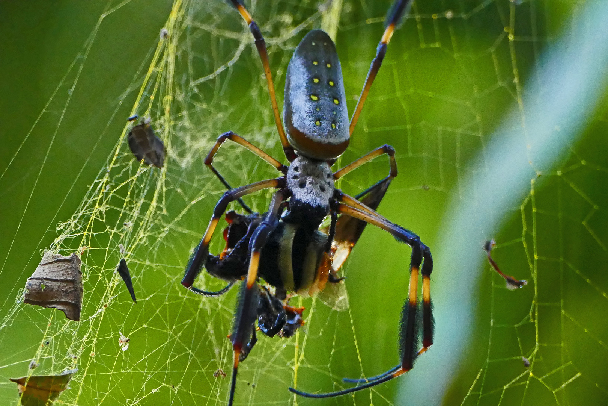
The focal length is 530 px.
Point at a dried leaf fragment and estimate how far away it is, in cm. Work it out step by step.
Pixel: (57, 285)
Edge pixels: (47, 252), (69, 319)
Size in the image = √((69 - 47)² + (319 - 252)²) = 71 px
True size ≈ 1.2 cm
Distance = focal length × true size / size in the image = 530 × 1.2 / 71 = 9.0 cm
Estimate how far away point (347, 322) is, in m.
0.124
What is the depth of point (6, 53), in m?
0.116
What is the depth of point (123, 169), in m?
0.115
